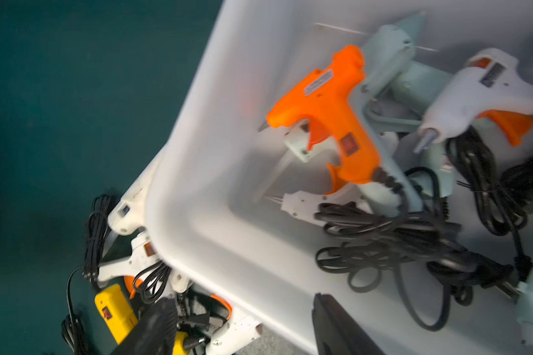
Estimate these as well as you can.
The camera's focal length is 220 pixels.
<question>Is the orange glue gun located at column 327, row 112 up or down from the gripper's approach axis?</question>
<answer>Go up.</answer>
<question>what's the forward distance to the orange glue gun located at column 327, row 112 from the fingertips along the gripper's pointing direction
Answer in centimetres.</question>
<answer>That'd be 13.2 cm.</answer>
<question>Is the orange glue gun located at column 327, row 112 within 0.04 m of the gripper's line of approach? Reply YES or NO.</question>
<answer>NO</answer>
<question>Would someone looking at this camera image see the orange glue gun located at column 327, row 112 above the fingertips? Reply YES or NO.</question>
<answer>YES.</answer>
